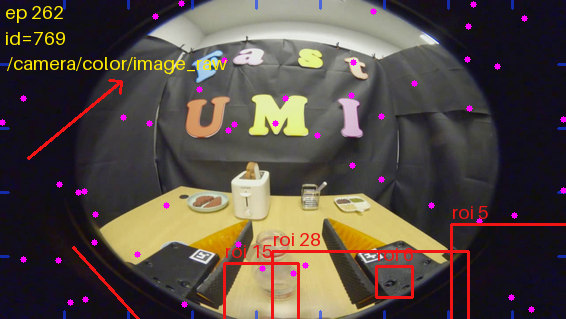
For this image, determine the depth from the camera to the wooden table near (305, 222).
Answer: 0.475 m from the camera.
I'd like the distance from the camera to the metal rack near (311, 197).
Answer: I'd say 0.595 m.
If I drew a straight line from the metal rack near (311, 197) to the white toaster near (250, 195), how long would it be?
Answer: Best guess: 0.264 m.
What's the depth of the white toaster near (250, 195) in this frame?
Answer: Approximately 0.459 m.
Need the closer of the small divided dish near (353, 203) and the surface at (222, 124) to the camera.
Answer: The small divided dish near (353, 203), it seems.
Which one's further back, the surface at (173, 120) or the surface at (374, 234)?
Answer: That would be the surface at (173, 120).
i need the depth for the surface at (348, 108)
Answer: It's roughly 0.814 m from the lens.
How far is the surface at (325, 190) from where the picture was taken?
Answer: Its depth is about 0.847 m.
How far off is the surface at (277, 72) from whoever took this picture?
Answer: 0.797 m.
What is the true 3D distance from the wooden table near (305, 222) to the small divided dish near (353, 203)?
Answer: 0.272 m
